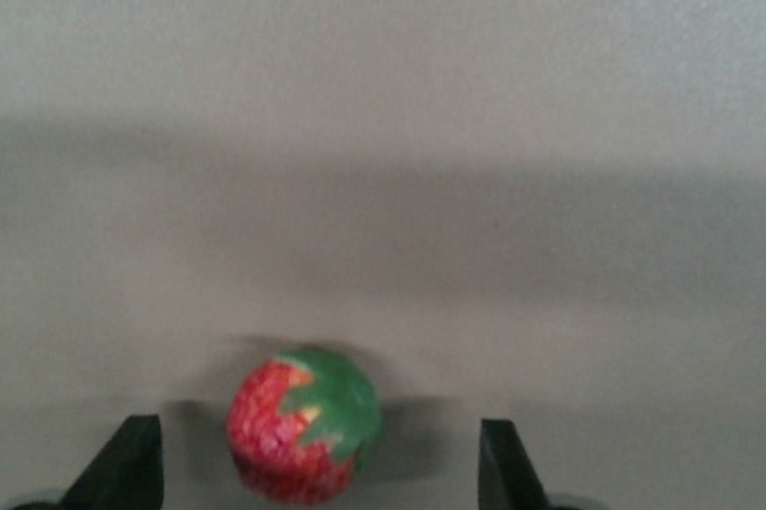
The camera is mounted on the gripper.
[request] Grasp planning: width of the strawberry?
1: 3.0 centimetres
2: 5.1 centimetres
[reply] 1
